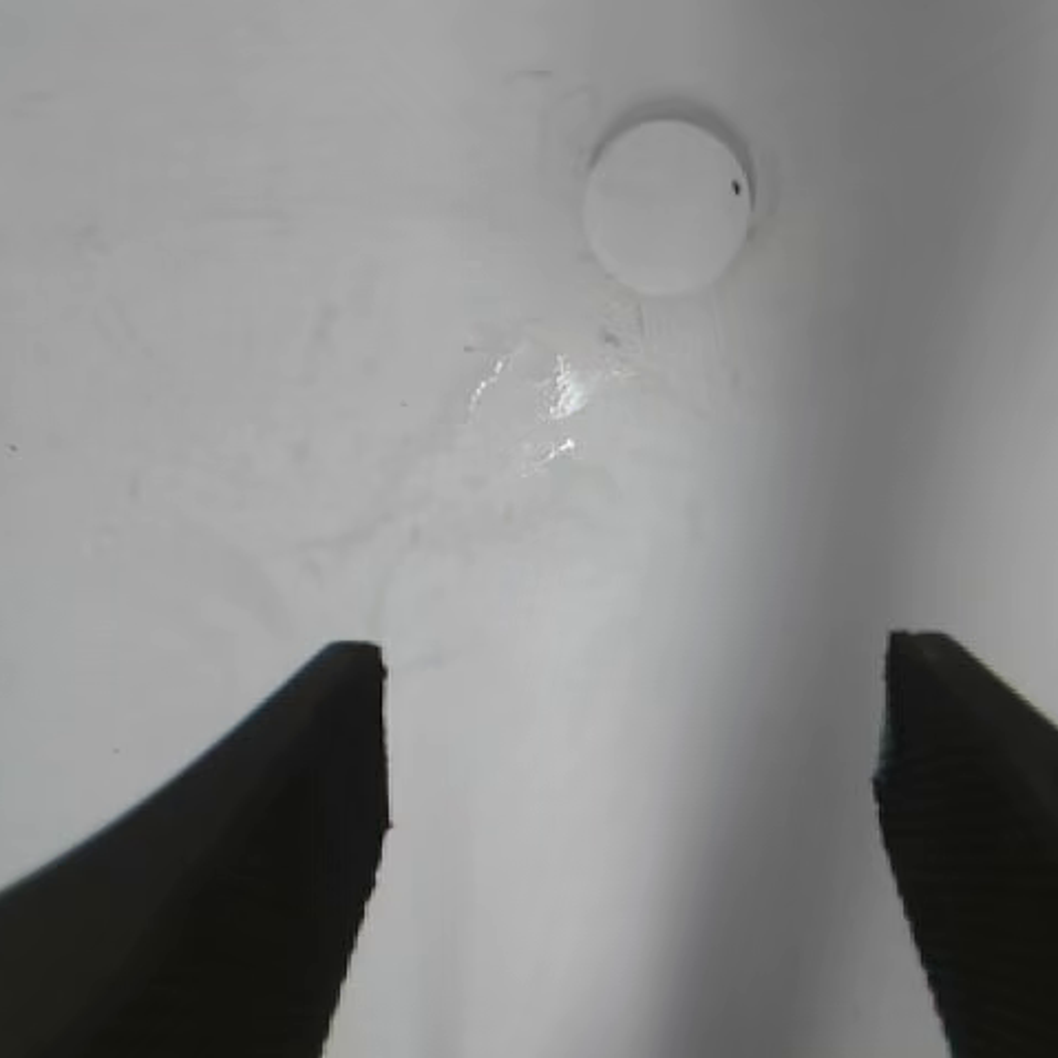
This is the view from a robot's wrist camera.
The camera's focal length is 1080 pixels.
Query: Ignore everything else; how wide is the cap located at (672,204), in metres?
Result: About 0.04 metres.
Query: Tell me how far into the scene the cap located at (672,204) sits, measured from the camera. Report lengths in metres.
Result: About 0.25 metres.
